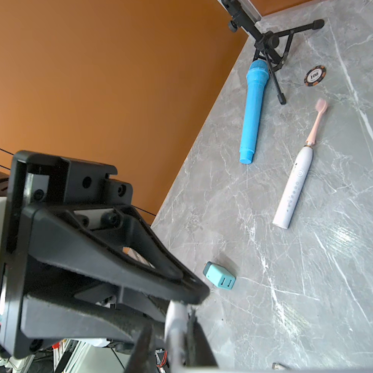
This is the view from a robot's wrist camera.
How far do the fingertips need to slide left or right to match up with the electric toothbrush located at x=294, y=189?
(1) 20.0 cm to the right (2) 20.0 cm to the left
1
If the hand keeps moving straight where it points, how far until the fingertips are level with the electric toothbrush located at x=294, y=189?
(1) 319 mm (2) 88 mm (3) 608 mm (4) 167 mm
1
